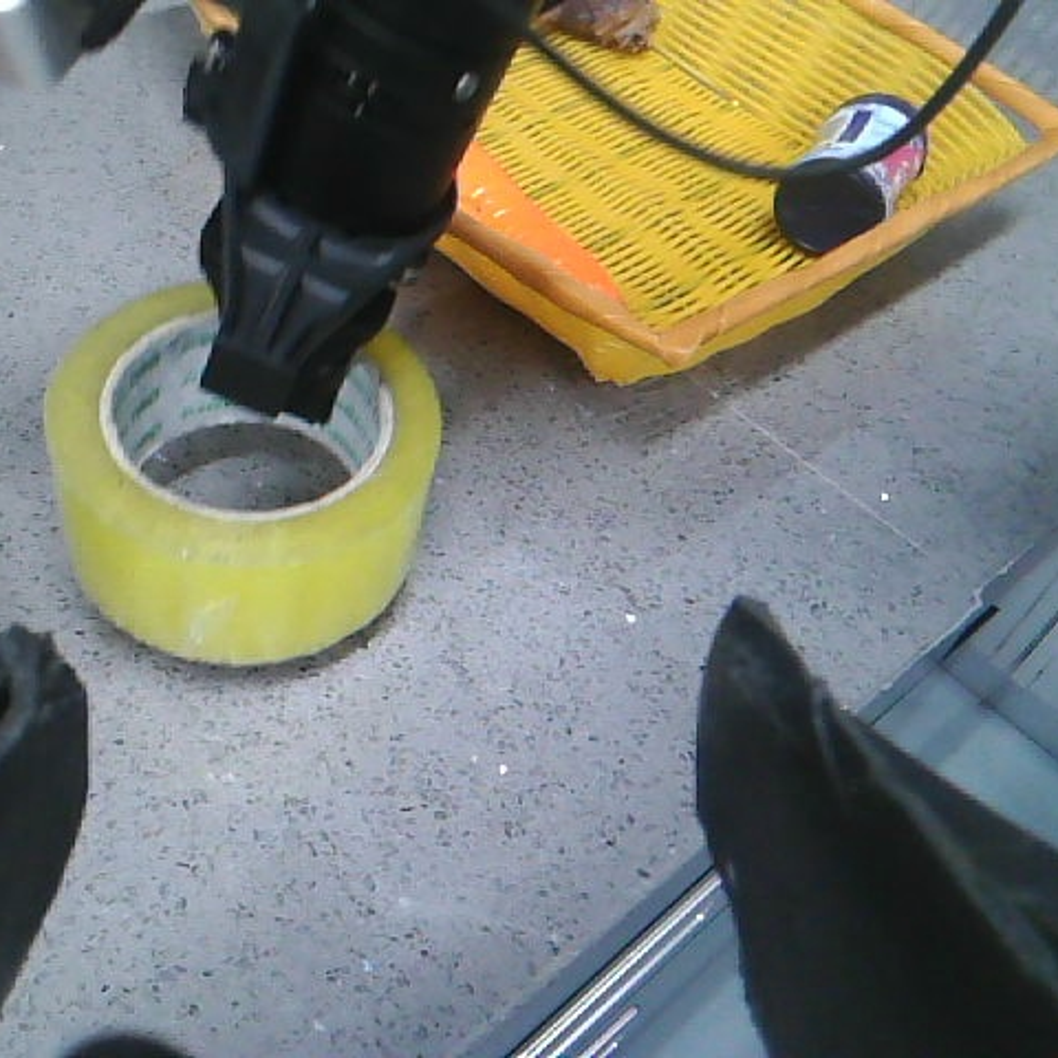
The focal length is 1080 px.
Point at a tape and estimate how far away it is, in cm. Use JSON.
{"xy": [223, 585], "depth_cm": 29.0}
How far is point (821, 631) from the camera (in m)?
0.356
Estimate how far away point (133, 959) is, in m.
0.272
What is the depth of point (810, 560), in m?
0.376
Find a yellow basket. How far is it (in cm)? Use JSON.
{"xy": [748, 76], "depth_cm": 57.5}
